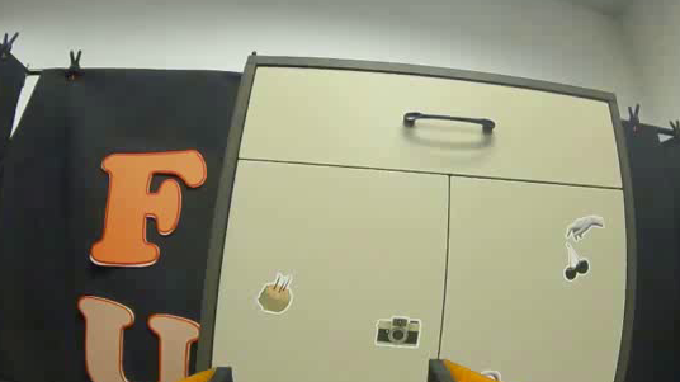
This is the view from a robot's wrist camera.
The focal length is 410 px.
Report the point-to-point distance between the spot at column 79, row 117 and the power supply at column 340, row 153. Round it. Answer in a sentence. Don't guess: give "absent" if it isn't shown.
absent
Give the pixel coordinates of a cabinet. Don't guess: give "absent" if it isn't shown.
column 424, row 317
